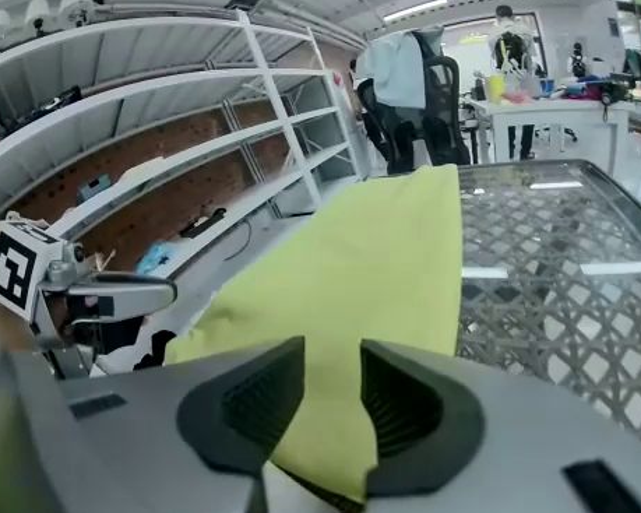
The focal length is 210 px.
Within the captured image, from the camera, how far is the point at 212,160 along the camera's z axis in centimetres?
163.8

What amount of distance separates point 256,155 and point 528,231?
2.230 m

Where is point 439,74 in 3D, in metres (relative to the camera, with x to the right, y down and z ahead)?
(0.517, -0.798, 0.657)

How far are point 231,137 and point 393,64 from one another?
958mm

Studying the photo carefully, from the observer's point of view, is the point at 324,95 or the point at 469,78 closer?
the point at 324,95

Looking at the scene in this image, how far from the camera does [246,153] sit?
1.848 metres

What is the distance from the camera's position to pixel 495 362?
14.1 cm

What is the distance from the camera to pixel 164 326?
3.974ft

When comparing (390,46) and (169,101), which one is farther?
(169,101)

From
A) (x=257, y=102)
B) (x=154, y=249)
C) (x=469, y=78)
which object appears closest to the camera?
(x=154, y=249)

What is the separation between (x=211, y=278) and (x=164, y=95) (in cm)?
127.8

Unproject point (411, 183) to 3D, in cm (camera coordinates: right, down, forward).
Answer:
(21.1, -16.8, 44.7)

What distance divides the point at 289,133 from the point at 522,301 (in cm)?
172.4

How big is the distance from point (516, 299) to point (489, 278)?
0.042 meters

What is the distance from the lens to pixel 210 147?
1011 millimetres

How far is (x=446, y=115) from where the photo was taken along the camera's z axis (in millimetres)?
802

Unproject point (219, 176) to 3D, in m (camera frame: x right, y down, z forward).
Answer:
(-0.901, -0.694, 1.714)

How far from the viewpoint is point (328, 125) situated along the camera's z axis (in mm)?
2241

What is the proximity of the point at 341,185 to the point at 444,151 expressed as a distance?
152.2 cm

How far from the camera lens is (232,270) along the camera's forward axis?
155.6 cm

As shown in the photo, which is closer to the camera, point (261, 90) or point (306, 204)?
point (261, 90)

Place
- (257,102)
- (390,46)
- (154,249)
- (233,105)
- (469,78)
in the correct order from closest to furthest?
(390,46) → (154,249) → (233,105) → (257,102) → (469,78)

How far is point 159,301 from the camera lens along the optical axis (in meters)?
0.188
